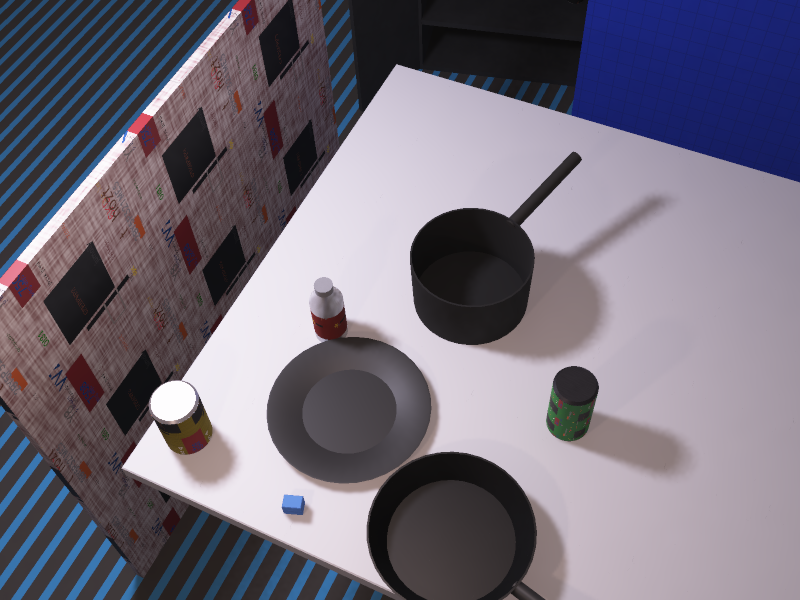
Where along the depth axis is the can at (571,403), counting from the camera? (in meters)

Approx. 1.4 m.

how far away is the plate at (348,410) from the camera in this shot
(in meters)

Approx. 1.5 m.

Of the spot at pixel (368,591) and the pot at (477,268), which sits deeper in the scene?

The spot at pixel (368,591).

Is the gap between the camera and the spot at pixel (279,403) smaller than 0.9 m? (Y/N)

N.

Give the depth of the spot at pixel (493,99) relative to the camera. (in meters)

Approx. 1.9 m.

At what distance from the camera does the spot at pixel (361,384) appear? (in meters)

Approx. 1.5 m.

